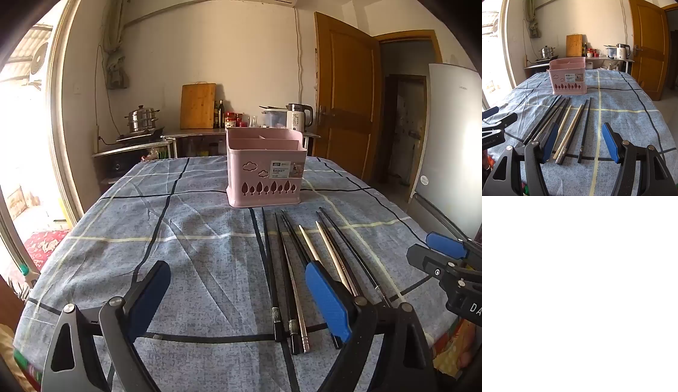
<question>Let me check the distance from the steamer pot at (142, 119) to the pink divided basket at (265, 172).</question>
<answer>Taking depth into account, the steamer pot at (142, 119) and the pink divided basket at (265, 172) are 136.0 cm apart.</answer>
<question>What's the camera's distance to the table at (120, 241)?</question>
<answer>In this image, the depth of the table at (120, 241) is roughly 25.3 cm.</answer>
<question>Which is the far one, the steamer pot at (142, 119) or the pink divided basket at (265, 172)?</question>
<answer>Of the steamer pot at (142, 119) and the pink divided basket at (265, 172), the one farther from the camera is the steamer pot.</answer>
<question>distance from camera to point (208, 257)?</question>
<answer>From the lens, point (208, 257) is about 23.5 cm away.</answer>
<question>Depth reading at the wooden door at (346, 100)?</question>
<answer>The wooden door at (346, 100) sits 120.4 cm from the camera.</answer>
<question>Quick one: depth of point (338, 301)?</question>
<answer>From where the picture was taken, point (338, 301) is about 6.7 cm away.</answer>
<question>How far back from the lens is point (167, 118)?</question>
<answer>From the lens, point (167, 118) is about 149.3 cm away.</answer>
